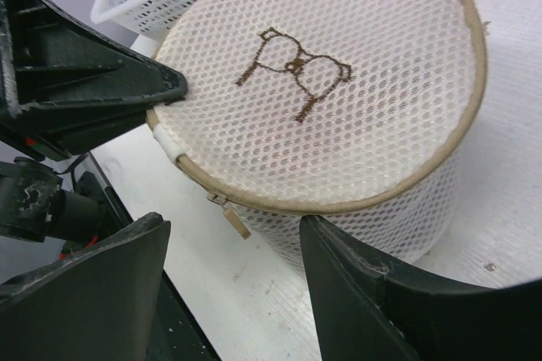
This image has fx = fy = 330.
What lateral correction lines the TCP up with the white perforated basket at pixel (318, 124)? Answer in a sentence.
The left/right gap between the gripper fingers and the white perforated basket at pixel (318, 124) measures 4.0 cm to the right.
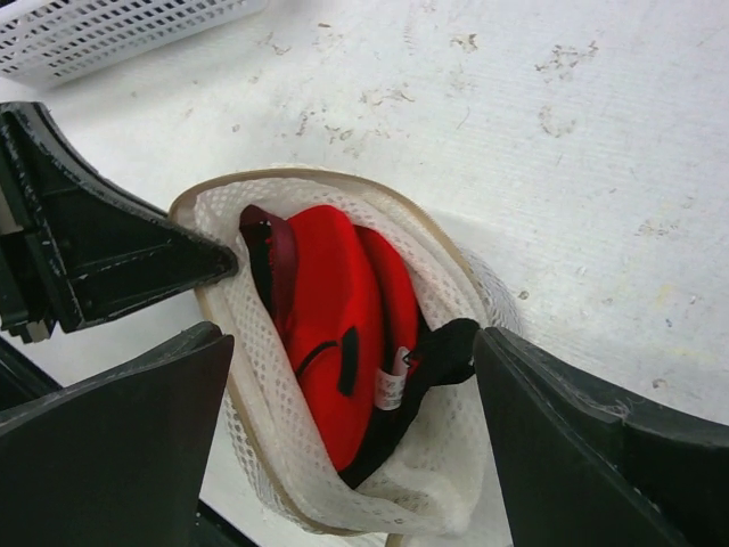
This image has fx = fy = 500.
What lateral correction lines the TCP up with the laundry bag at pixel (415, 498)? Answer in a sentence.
The left/right gap between the gripper fingers and the laundry bag measures 2.6 cm to the right.
